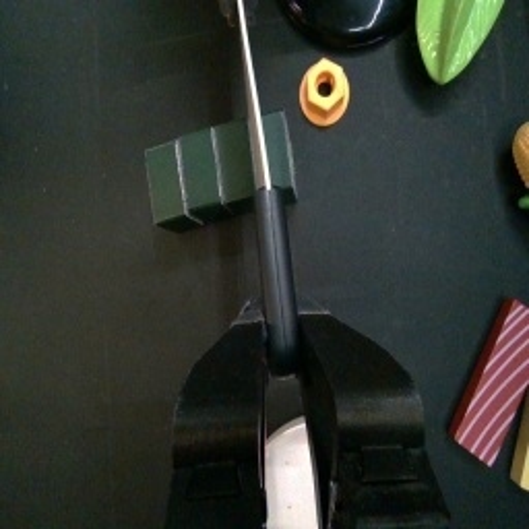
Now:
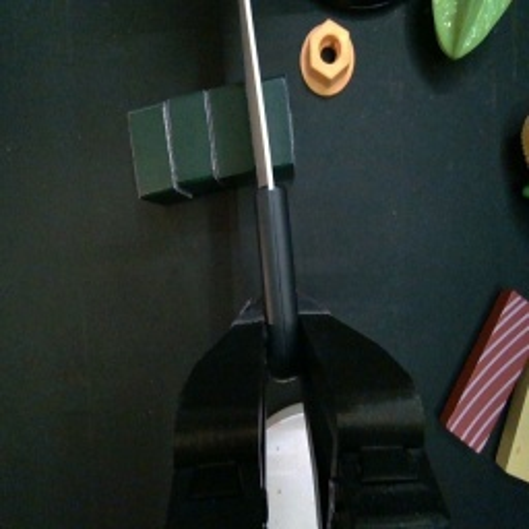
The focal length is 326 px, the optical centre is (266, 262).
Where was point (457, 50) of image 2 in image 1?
[443, 76]
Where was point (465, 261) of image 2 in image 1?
[466, 273]
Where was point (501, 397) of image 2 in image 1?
[510, 407]
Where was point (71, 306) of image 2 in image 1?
[94, 328]
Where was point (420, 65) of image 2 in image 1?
[412, 92]
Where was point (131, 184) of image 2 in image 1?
[148, 215]
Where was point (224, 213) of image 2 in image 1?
[232, 238]
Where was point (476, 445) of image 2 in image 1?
[487, 458]
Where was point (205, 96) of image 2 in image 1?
[212, 131]
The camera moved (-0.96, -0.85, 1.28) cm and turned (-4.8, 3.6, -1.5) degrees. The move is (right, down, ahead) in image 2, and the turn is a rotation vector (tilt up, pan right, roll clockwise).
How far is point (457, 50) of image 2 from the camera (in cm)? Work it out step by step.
Same point in image 1: (443, 76)
Lens distortion: small, but non-square pixels can throw off triangulation
Estimated depth ≈ 17.6 cm
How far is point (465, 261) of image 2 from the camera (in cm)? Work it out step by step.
Same point in image 1: (466, 273)
Lens distortion: small
With the camera's turn undone = (466, 273) rotated by (4.8, -3.6, 1.5) degrees = (439, 251)
Parallax in x = 439 - 465 = -26 px
Pixels from centre = 439 - 266 = 173 px
Depth = (focal length · move right - pixels from centre · move ahead) / parallax = (326 · (-0.96) - 173 · 1.28) / (-26) = (-312.96 - 221.44) / (-26) = -534.4 / (-26) = 20.6 cm
